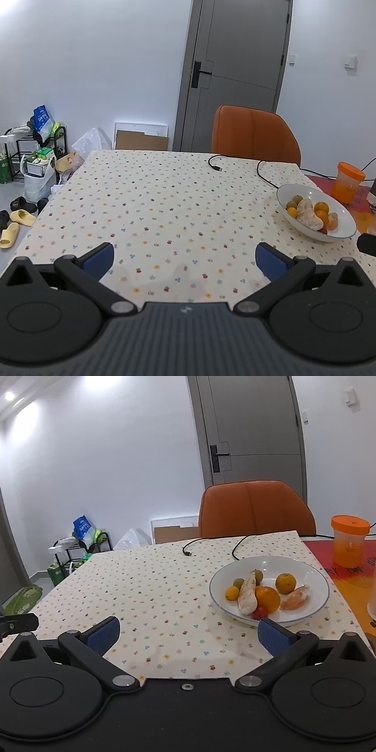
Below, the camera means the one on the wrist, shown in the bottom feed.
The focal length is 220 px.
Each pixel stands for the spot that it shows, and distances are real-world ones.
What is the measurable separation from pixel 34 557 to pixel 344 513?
10.762 feet

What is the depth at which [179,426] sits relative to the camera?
1538 mm

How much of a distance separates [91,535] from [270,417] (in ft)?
6.32

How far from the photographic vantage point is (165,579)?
489mm

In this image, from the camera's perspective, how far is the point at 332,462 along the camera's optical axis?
1.05 meters

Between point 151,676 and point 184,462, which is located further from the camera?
point 184,462

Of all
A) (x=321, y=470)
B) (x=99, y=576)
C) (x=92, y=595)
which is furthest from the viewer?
(x=321, y=470)

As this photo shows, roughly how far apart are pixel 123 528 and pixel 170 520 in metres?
0.49

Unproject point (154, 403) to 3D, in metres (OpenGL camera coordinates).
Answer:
(-0.284, 1.373, -1.461)

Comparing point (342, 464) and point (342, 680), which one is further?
point (342, 464)

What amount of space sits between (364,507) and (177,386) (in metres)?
1.66

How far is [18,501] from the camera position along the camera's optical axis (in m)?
2.04

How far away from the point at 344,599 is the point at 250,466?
155.7 centimetres

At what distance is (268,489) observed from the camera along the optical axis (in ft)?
2.57

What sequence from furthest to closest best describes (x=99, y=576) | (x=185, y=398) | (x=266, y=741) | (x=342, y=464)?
(x=185, y=398) > (x=342, y=464) > (x=99, y=576) > (x=266, y=741)

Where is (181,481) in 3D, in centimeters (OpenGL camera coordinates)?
(-5.5, 70.5, -174.9)

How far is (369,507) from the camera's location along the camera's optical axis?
0.76 meters

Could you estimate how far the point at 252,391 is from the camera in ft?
4.25

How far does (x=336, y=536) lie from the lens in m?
0.42

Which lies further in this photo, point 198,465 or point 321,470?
point 198,465

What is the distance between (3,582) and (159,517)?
2.17 m

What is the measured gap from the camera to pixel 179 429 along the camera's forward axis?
5.082ft

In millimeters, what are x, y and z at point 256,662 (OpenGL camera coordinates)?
(89, -128, -250)
